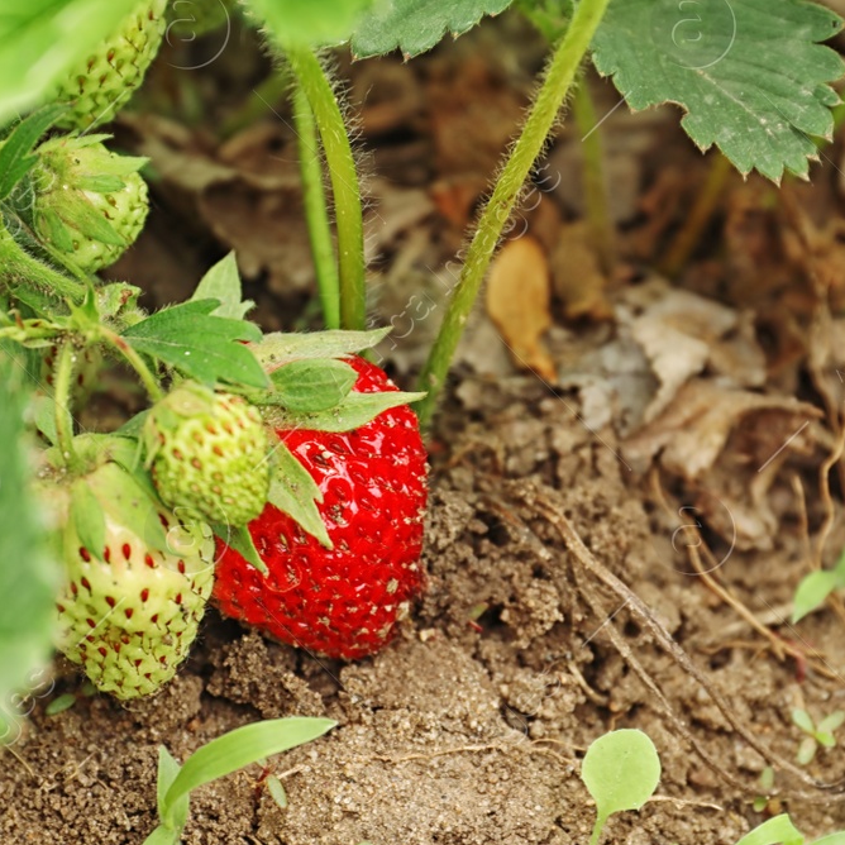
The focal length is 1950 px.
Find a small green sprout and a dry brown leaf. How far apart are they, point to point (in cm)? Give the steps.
Small green sprout: at (203, 776), depth ≈ 22.1 cm
Dry brown leaf: at (524, 302), depth ≈ 29.5 cm
Offset in the image plane ≈ 6.6 cm
Depth offset = 29.5 − 22.1 = 7.4 cm
Straight-line distance = √(offset in the image plane² + depth offset²) = √(6.6² + 7.4²) = 9.9 cm
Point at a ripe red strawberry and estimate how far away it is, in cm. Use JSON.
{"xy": [358, 535], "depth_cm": 22.8}
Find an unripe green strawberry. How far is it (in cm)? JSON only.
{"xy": [127, 577], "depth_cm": 20.9}
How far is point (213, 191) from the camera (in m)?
0.302
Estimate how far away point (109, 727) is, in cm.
23.8
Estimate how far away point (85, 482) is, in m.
0.208
